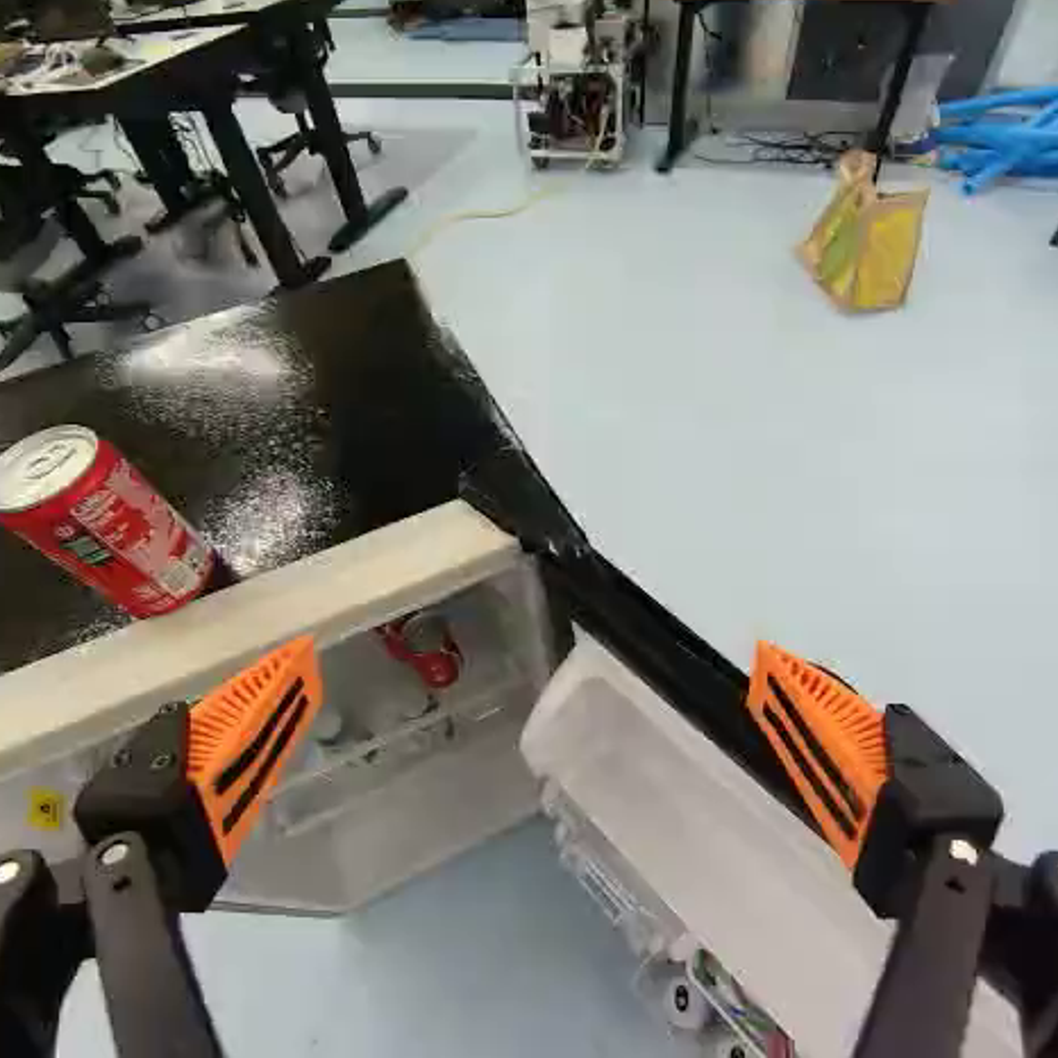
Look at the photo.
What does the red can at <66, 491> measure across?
Around 5.8 centimetres.

